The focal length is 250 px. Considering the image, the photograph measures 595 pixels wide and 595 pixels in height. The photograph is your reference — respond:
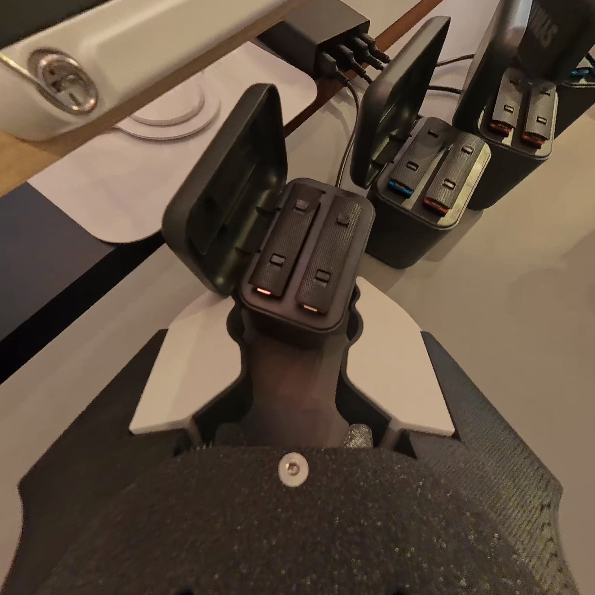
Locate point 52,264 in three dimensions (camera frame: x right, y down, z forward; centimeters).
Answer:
(-15.0, -2.0, 15.3)

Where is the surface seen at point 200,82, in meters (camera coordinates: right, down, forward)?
(-0.081, -0.180, 0.208)

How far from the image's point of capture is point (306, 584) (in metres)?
0.04

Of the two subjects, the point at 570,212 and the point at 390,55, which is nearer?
the point at 570,212

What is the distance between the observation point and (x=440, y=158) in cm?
13.4

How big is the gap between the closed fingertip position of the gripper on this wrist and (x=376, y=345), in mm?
70

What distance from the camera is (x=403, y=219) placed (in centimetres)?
13.0

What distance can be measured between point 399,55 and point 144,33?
0.10m

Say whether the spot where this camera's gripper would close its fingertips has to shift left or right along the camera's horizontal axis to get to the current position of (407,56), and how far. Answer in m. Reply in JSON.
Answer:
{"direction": "right", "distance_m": 0.046}

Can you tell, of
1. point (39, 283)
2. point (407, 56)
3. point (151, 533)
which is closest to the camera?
point (151, 533)

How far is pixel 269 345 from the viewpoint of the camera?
147 mm

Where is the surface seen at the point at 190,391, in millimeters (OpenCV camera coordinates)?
(-29, 26, 68)

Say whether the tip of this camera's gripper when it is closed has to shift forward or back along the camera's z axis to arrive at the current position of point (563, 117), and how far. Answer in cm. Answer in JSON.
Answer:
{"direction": "forward", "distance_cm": 5.1}

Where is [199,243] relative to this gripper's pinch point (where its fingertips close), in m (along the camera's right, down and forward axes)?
(-0.031, -0.008, -0.063)

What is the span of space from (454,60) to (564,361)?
0.29 meters

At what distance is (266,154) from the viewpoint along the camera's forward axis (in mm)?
110

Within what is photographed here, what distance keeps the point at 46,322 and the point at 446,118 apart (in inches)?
13.44

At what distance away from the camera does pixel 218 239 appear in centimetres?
9.3

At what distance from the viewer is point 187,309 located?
0.10m

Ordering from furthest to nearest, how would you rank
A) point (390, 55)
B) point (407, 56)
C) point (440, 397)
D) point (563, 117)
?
point (390, 55) → point (563, 117) → point (407, 56) → point (440, 397)

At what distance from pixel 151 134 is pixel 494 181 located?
0.799 ft

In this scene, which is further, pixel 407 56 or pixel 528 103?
pixel 528 103

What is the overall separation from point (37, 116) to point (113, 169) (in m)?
0.14

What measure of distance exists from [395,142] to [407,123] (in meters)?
0.02

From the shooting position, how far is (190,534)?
0.134 feet

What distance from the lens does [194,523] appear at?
0.04 metres

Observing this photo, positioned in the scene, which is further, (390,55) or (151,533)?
(390,55)
